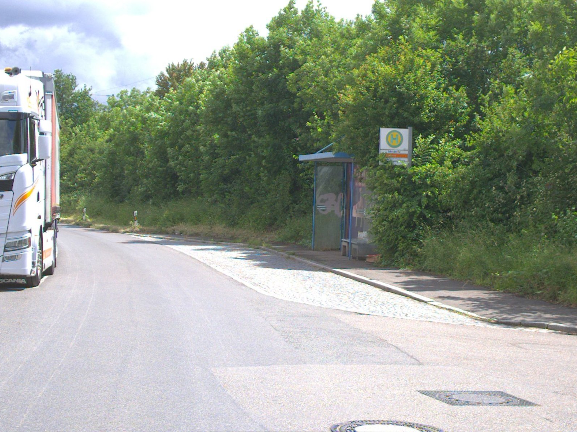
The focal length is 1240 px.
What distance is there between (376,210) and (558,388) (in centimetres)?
1953

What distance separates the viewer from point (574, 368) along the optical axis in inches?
513

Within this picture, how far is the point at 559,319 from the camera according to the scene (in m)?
19.0

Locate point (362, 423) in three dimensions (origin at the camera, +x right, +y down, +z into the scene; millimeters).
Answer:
(540, 1490, 8949)

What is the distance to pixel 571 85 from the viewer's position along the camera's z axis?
2310cm

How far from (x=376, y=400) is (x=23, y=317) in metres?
7.92

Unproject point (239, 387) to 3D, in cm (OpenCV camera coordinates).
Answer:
(-42, 147, 1065)

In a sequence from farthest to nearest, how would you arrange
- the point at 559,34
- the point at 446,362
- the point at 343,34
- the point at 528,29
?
the point at 343,34 → the point at 528,29 → the point at 559,34 → the point at 446,362

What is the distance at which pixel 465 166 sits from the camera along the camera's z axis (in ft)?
99.4

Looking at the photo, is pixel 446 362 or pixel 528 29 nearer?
pixel 446 362

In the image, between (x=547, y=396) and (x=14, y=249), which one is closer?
(x=547, y=396)

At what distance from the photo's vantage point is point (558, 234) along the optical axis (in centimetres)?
2574

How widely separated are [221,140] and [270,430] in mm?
49132

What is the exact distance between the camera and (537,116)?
27.0m

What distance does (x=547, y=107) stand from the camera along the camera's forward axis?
25785mm

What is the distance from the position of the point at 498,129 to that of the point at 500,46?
4749 mm

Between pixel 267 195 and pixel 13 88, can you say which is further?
pixel 267 195

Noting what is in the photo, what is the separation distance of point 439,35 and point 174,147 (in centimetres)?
3474

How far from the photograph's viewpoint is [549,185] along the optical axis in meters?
27.6

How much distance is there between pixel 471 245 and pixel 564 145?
127 inches

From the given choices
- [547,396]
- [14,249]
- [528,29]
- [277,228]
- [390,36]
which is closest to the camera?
[547,396]

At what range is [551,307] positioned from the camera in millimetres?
20679

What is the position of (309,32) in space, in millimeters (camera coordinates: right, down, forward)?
(796, -6931, 46975)
